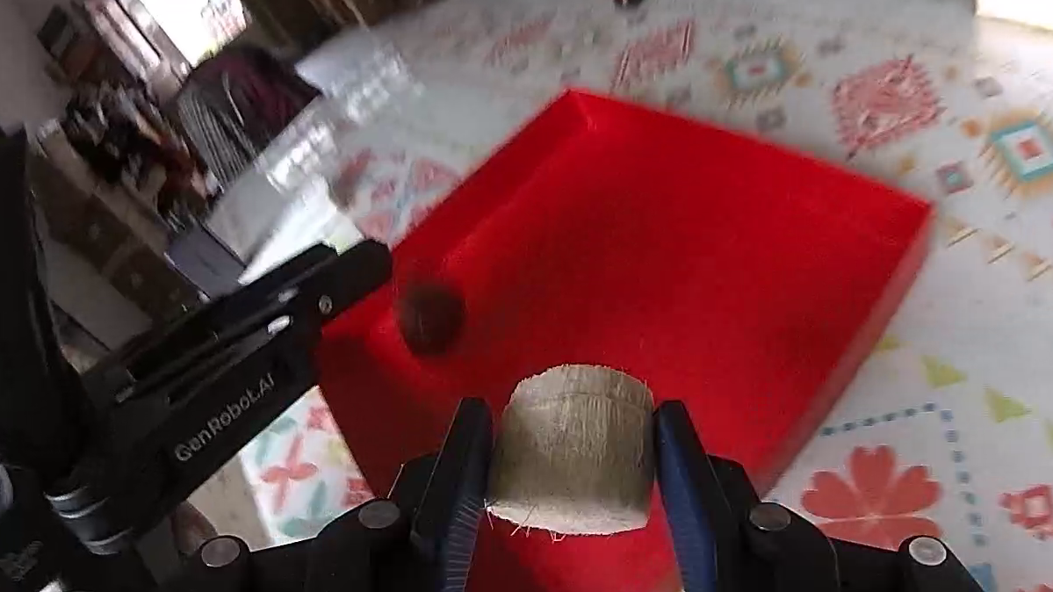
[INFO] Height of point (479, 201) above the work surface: 1.6 cm
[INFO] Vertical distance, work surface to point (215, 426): 13.6 cm
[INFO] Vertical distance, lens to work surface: 19.7 cm
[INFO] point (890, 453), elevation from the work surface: 0.0 cm
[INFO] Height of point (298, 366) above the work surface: 12.4 cm
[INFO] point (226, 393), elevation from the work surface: 13.8 cm
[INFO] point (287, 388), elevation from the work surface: 12.4 cm
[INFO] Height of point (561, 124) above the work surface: 1.8 cm
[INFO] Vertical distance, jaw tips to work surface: 8.4 cm
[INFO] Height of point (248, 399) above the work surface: 13.2 cm
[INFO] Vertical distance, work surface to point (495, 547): 0.0 cm
